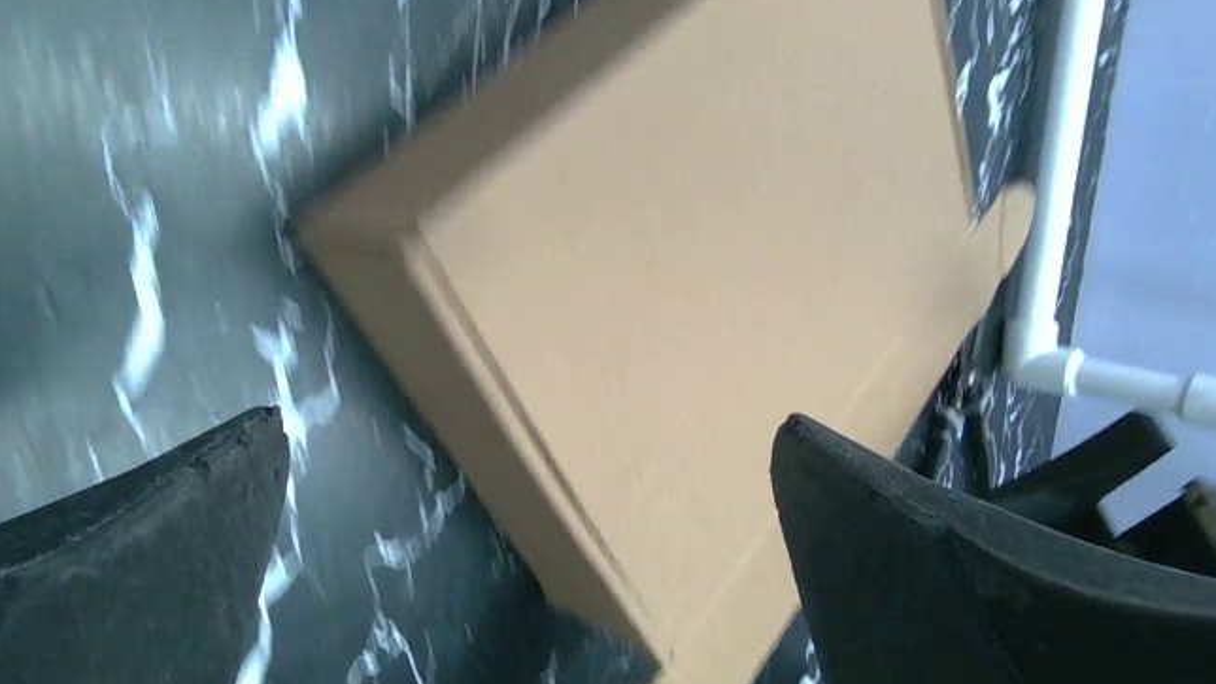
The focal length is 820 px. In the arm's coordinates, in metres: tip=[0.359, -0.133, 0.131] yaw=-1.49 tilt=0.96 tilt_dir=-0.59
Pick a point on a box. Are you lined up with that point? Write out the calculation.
Box: at (658, 256)
Spot straight below the gripper: (270, 336)
Offset right in the image ~ 0.095 m
Offset up in the image ~ 0.021 m
Image right, in the arm's axes = (cos(yaw), sin(yaw)) = (cos(-1.49), sin(-1.49)) = (0.081, -0.997)
Image up, in the arm's axes = (-sin(yaw), cos(yaw)) = (0.997, 0.081)
Move = offset right * image right + offset up * image up = 0.095 * (0.081, -0.997) + 0.021 * (0.997, 0.081) = (0.029, -0.093) m
New position = tip + move = (0.359, -0.133) + (0.029, -0.093) = (0.388, -0.226) m
Distance to move = sqrt(0.029**2 + (-0.093)**2) = 0.097 m
Lined up (within 0.02 m)? 0.097 >= 0.02, so no
